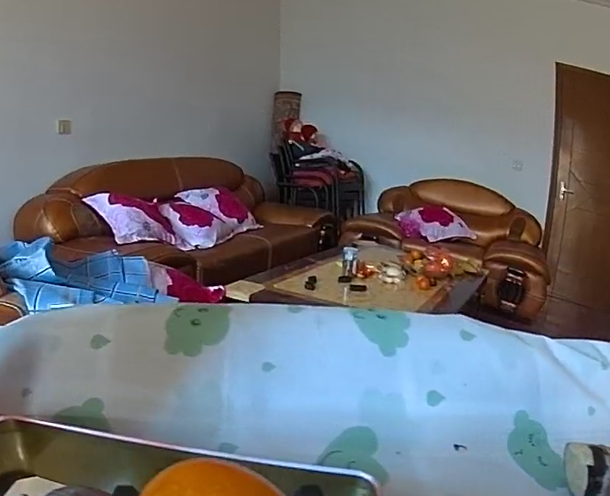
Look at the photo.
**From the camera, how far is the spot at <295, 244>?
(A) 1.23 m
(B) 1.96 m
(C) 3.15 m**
C

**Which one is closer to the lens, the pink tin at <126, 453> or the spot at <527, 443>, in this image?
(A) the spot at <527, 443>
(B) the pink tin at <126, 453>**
B

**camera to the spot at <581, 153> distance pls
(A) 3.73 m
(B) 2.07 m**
A

